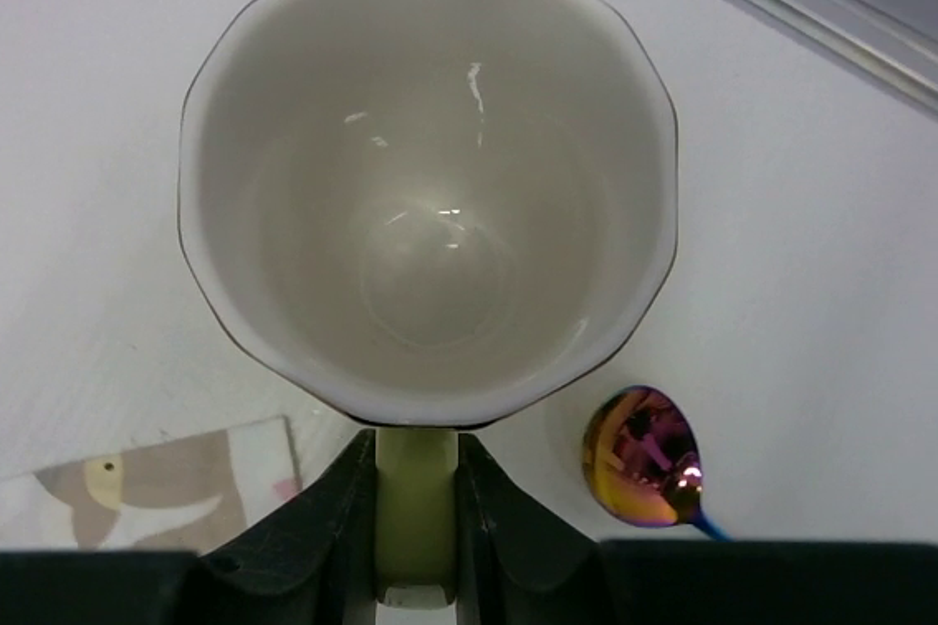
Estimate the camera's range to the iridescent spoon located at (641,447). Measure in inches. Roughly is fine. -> 7 inches
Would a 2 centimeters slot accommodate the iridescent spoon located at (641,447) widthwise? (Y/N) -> N
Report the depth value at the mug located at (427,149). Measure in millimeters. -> 141 millimeters
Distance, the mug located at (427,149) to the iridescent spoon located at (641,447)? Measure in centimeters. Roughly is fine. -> 11 centimeters
